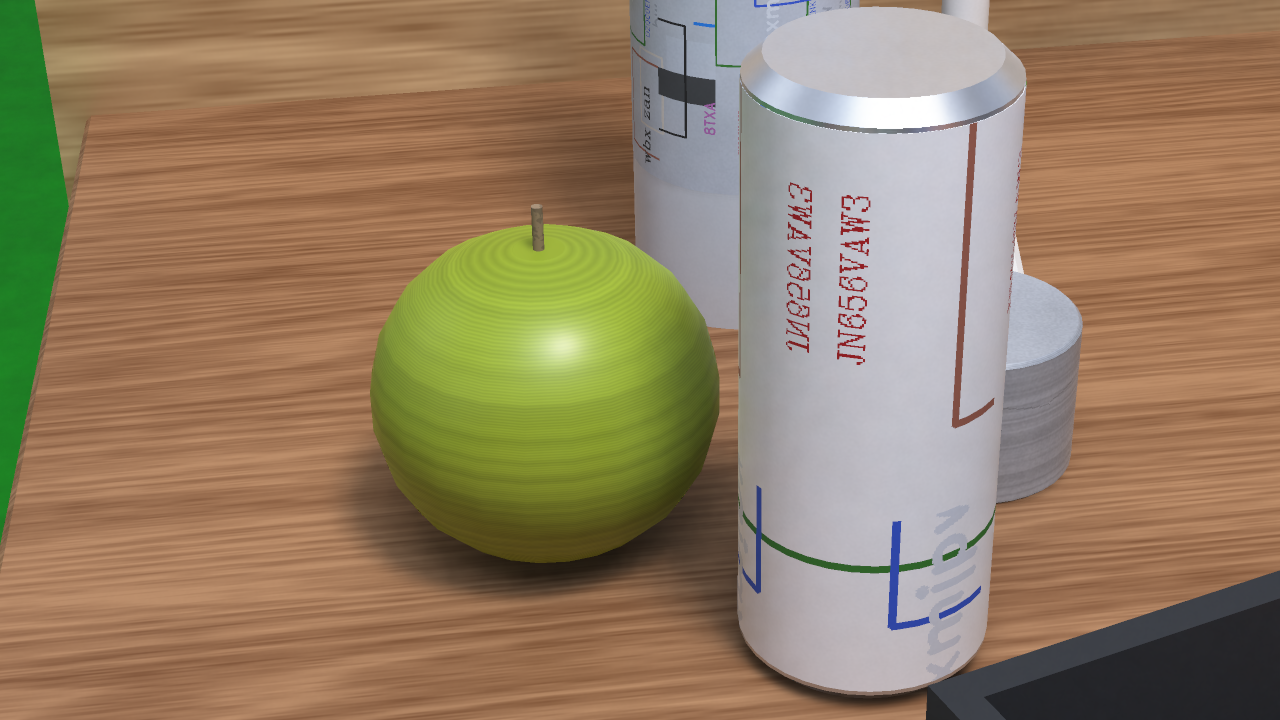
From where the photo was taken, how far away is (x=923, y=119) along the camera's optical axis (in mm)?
387

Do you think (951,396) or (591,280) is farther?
(591,280)

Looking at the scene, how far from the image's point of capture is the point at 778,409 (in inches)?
16.75

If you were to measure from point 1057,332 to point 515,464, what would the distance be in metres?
0.14

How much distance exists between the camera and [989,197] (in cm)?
40.1

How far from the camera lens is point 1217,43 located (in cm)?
76.0

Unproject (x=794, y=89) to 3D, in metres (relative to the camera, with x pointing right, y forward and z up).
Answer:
(0.028, 0.395, 0.049)

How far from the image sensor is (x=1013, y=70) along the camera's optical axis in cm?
40.2

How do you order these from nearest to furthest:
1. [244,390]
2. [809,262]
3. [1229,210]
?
[809,262] < [244,390] < [1229,210]

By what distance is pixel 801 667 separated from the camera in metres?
0.45

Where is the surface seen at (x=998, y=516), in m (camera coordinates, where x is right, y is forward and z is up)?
(0.083, 0.512, -0.036)

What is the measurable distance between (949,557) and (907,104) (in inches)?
3.90

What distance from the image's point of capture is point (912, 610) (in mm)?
440

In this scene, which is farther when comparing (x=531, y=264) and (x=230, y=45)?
(x=230, y=45)

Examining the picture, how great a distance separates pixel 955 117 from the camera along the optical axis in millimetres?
389

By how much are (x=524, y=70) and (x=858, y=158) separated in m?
0.36

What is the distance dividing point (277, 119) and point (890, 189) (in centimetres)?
36.9
